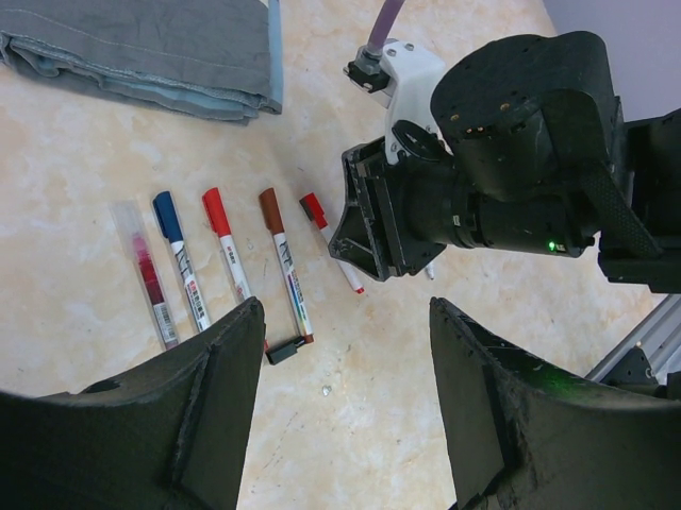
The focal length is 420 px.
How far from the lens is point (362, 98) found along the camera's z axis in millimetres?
449

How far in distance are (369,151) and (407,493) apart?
313mm

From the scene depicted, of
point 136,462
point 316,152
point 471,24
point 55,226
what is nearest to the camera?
point 136,462

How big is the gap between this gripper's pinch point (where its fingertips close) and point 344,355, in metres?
0.244

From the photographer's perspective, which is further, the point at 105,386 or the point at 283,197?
the point at 283,197

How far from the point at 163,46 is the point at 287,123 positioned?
4.81 inches

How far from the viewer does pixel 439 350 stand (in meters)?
0.131

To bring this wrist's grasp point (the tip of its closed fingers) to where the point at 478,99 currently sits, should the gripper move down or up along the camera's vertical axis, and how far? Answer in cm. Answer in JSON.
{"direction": "up", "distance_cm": 8.6}

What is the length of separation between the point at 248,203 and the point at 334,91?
0.160 metres

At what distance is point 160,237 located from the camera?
0.329 m

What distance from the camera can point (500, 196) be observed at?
0.200 meters

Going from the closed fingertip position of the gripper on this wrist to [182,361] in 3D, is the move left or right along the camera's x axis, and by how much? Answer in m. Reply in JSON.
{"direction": "left", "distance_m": 0.036}

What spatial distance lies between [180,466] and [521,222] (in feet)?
0.662

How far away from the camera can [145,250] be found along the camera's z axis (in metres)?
0.318

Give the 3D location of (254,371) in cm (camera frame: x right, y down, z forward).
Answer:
(-2.9, 3.7, 13.1)

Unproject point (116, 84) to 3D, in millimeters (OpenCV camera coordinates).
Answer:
(-182, -136, 326)

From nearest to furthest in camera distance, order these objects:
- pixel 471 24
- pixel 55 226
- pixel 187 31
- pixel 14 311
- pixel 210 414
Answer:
pixel 210 414 < pixel 14 311 < pixel 55 226 < pixel 187 31 < pixel 471 24

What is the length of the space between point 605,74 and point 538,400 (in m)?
0.157

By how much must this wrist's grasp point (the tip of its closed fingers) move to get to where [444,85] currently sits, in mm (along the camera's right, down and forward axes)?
(45, -98, 43)

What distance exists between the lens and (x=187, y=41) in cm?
33.6

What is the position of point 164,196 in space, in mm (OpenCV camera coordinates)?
(-144, -47, 327)

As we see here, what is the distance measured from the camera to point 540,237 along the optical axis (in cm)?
22.1

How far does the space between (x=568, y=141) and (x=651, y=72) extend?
617 millimetres

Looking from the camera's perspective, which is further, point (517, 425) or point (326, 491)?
point (326, 491)

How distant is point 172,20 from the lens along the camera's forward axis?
33.3cm

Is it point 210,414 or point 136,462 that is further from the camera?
point 210,414

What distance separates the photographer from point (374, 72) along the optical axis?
9.91 inches
